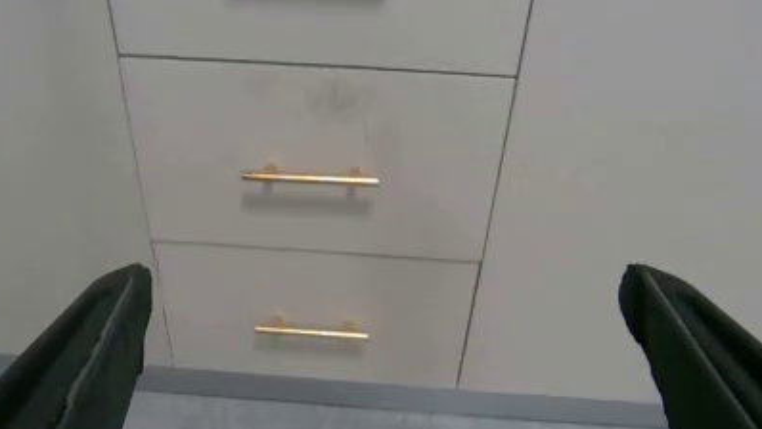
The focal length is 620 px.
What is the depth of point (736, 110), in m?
0.645
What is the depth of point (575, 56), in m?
0.618
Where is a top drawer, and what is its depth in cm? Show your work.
Location: (420, 10)
Edge pixels: (113, 13), (525, 13)
Size in pixels = 525 - 113 = 412 px
Actual size ≈ 40.6 cm
Distance = focal length · actual size / size in pixels = 620 · 40.6 / 412 = 61.1 cm
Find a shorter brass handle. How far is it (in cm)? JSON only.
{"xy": [276, 326], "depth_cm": 87.5}
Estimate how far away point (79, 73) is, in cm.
66.3
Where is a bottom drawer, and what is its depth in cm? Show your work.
Location: (339, 295)
Edge pixels: (165, 304), (467, 326)
Size in pixels = √((467 - 165)² + (326 - 304)²) = 303 px
Actual size ≈ 42.0 cm
Distance = focal length · actual size / size in pixels = 620 · 42.0 / 303 = 85.9 cm
